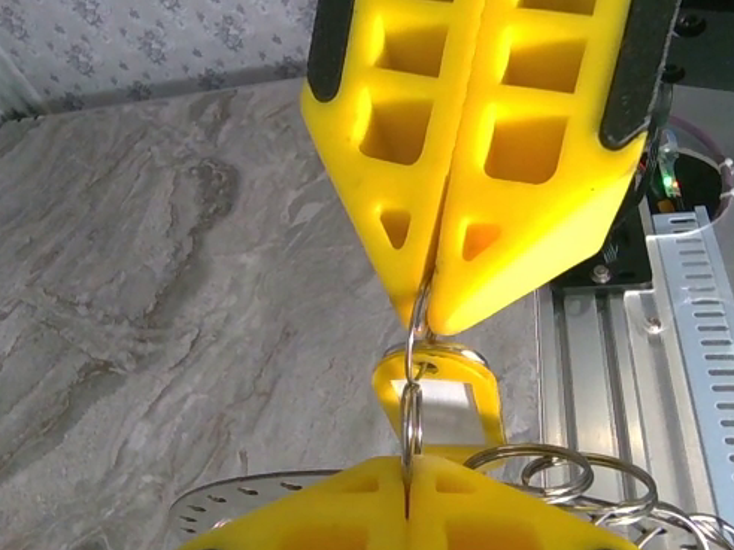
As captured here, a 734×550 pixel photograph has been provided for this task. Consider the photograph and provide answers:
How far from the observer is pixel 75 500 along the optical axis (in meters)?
0.415

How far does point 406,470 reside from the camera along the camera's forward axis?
84 millimetres

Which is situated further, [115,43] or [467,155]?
[115,43]

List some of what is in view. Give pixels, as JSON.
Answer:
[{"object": "tiny yellow key", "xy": [467, 394]}, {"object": "keyring", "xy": [493, 453]}]

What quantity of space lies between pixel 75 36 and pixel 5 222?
0.967ft

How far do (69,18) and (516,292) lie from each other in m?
0.871

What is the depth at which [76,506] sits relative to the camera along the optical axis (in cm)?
41.1

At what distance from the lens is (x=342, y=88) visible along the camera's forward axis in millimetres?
89

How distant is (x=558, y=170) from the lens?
8.0 centimetres

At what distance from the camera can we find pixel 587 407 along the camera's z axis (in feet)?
1.180

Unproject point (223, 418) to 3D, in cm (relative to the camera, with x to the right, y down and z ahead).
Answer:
(-10.3, 10.3, 42.6)

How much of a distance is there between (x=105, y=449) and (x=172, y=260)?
7.16 inches

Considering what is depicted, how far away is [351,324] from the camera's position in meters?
0.449

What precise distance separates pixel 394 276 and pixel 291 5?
718 millimetres

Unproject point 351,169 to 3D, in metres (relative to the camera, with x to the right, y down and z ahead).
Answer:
(-0.002, -0.016, 0.088)

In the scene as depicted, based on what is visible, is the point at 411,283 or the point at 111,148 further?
the point at 111,148

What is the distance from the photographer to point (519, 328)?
40.6cm

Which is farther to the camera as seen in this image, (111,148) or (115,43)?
(115,43)
